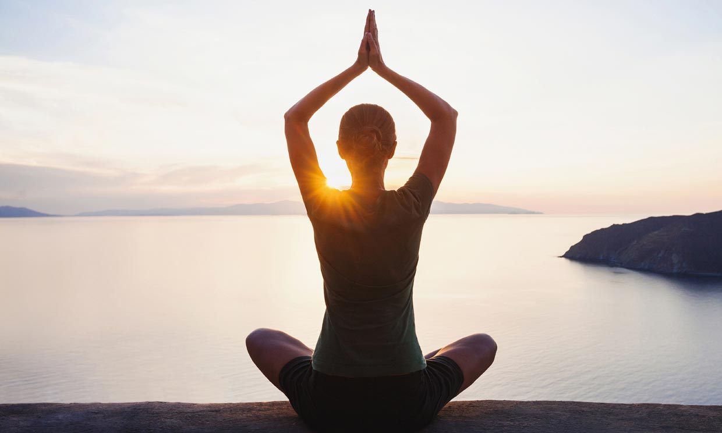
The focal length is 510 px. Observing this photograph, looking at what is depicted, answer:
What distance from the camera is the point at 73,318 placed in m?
34.5

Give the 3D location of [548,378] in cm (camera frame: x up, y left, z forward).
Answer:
(-776, -896, 2439)

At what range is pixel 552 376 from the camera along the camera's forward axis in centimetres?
2458

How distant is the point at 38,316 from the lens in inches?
1361

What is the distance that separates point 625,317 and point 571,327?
25.4 ft

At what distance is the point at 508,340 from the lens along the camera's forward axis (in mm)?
31172

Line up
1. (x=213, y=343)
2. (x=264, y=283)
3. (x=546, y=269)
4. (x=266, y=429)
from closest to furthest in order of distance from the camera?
(x=266, y=429), (x=213, y=343), (x=264, y=283), (x=546, y=269)

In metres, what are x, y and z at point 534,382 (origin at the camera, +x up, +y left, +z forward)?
(-7.82, -8.15, 23.97)

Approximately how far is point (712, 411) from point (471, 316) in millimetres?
34031

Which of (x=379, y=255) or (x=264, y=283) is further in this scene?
(x=264, y=283)

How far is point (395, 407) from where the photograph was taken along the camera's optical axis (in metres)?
2.73

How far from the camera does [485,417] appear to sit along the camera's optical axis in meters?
3.46

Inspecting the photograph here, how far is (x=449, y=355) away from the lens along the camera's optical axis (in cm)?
326

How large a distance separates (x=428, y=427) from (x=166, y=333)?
31468 millimetres

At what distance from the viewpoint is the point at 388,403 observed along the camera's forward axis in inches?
106

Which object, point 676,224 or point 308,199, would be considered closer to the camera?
point 308,199

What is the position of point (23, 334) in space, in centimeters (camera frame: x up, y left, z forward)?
(-697, 1985, 2998)

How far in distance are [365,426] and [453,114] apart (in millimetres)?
1753

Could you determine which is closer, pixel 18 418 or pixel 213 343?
pixel 18 418

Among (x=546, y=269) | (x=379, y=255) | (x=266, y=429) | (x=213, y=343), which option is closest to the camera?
(x=379, y=255)

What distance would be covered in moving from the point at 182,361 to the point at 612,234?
56600 mm

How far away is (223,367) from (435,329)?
44.9 ft

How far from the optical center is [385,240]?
248 cm
